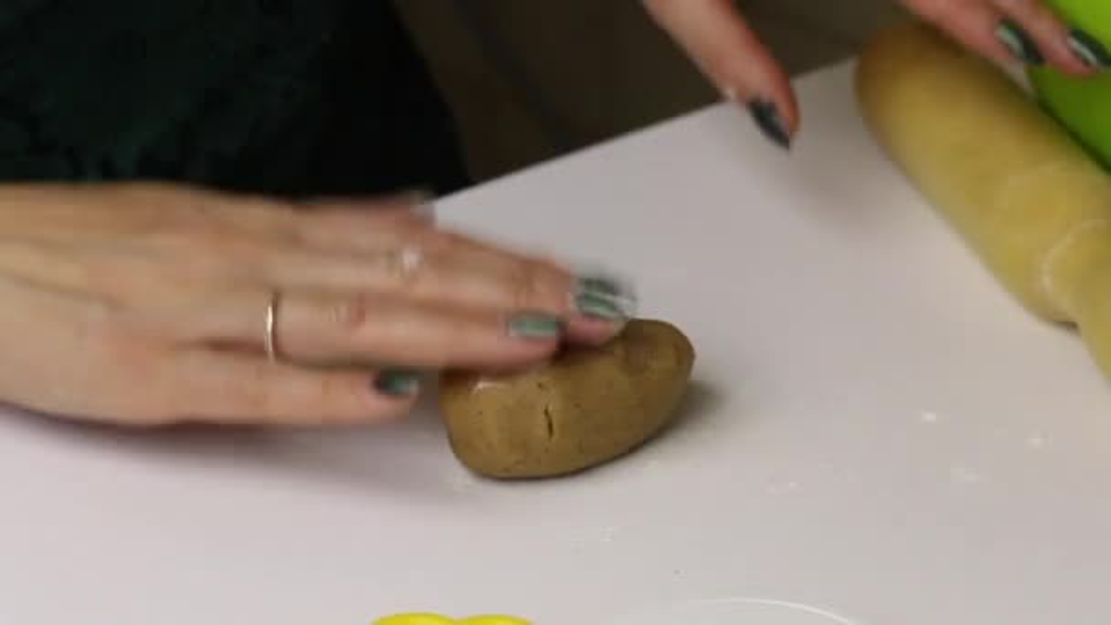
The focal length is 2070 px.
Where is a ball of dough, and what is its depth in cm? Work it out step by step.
Position in the image: (569, 404)
Edges: (452, 443), (693, 364)
Apparent size = √((693 - 452)² + (443 - 364)²) = 254 px
True size ≈ 6.3 cm
Depth = focal length · true size / apparent size = 2070 · 6.3 / 254 = 51.3 cm
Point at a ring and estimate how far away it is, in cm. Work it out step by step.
Position in the image: (271, 328)
Edges: (271, 360), (275, 291)
Apparent size = √((275 - 271)² + (360 - 291)²) = 69 px
True size ≈ 1.8 cm
Depth = focal length · true size / apparent size = 2070 · 1.8 / 69 = 54.0 cm
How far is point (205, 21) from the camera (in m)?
0.690
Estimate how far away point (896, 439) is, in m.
0.528
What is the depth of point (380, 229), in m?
0.554
